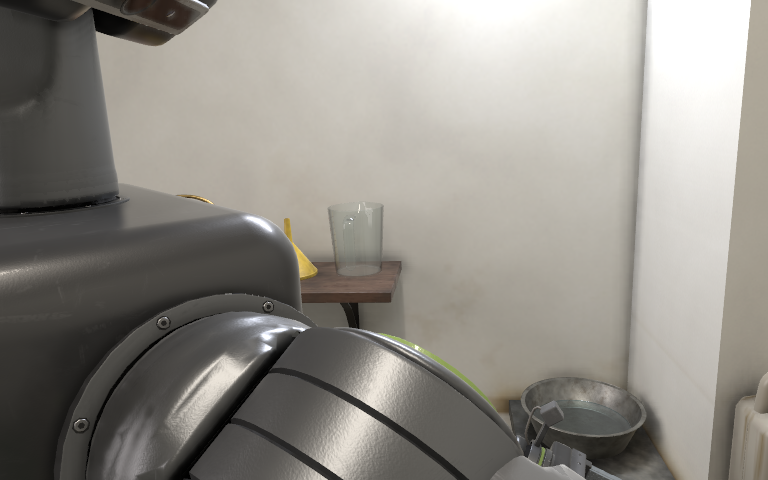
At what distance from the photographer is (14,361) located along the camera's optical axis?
197 millimetres

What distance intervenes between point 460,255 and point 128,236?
1.091 m

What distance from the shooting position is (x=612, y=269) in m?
1.253

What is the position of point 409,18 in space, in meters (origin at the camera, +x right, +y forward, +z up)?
(0.054, 1.188, 0.472)

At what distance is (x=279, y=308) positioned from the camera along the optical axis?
255mm

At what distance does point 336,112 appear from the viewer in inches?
49.15

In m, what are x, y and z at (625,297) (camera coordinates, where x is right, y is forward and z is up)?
(0.547, 1.263, -0.130)

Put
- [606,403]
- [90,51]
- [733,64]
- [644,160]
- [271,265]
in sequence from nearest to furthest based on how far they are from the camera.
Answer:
[271,265], [90,51], [733,64], [644,160], [606,403]

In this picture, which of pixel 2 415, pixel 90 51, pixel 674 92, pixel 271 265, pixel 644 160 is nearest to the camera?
pixel 2 415

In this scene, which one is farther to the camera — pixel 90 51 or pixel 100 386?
pixel 90 51

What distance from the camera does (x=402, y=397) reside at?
158 millimetres

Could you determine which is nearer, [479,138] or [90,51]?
[90,51]

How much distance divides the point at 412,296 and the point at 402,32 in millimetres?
593

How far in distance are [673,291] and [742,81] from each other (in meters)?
0.405

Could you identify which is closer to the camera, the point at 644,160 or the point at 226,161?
the point at 644,160

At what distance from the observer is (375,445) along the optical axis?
0.493ft

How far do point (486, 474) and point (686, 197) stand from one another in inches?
37.46

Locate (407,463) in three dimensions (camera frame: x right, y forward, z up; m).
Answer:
(0.006, 0.149, -0.060)

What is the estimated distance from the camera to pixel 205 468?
163mm

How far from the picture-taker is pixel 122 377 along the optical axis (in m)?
0.215

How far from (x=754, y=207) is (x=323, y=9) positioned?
89.7 cm

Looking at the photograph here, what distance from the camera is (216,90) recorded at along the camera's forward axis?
1269 millimetres

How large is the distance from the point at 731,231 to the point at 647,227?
346mm
